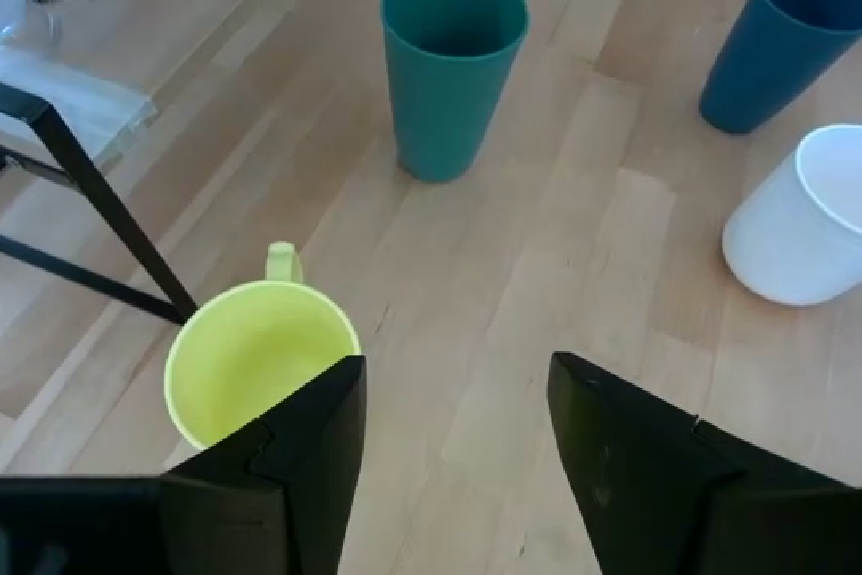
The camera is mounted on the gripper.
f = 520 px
If the photo is rotated 90 degrees clockwise, which ends up farther right: the teal-green cup at (454, 39) or the handle at (284, 269)? Return JSON.
=> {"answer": "the teal-green cup"}
Suppose the handle at (284, 269) gets towed away from the teal-green cup at (454, 39). Which side of the handle at (284, 269) is at the back, left or right? Return JSON.
=> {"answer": "right"}
To increase the gap between the handle at (284, 269) and the teal-green cup at (454, 39) by moving only the handle at (284, 269), do I sweep it left or right in the image? Return JSON.
=> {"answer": "left"}
In top-left-origin pixel coordinates, is the y of the handle at (284, 269) minus the y of the teal-green cup at (454, 39) positive or negative? Return JSON.
=> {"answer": "positive"}
